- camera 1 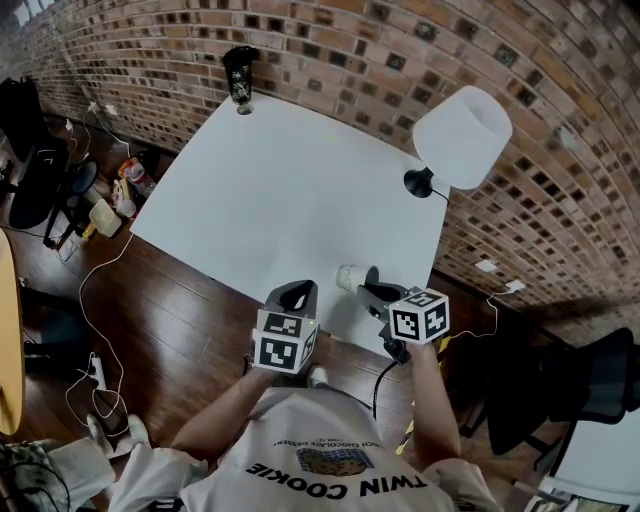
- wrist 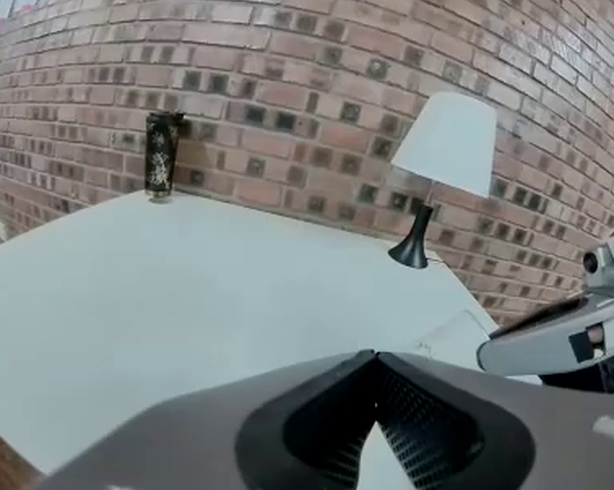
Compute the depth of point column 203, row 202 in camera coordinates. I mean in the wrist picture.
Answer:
0.630 m
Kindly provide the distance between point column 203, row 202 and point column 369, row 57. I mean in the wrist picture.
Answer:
0.541 m
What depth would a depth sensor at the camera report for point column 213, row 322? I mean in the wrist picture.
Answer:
0.276 m
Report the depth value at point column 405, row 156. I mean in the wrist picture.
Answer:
0.418 m
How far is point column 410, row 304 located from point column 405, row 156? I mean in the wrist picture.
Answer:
0.274 m
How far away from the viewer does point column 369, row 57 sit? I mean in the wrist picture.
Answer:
0.481 m
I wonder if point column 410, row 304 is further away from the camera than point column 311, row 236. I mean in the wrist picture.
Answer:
No
